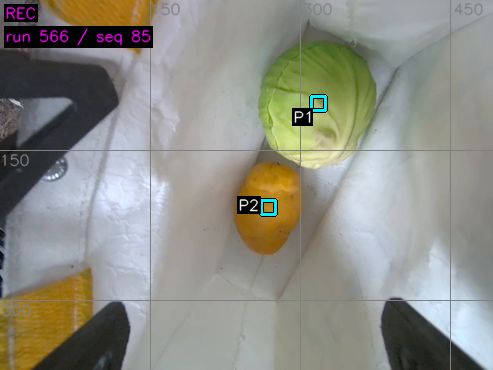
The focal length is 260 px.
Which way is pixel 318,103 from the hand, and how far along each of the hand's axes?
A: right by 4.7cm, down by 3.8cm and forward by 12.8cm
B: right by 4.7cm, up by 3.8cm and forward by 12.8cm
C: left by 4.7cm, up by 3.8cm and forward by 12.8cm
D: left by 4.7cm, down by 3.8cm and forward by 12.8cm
B: right by 4.7cm, up by 3.8cm and forward by 12.8cm
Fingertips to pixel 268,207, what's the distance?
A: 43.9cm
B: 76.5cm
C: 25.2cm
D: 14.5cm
D: 14.5cm
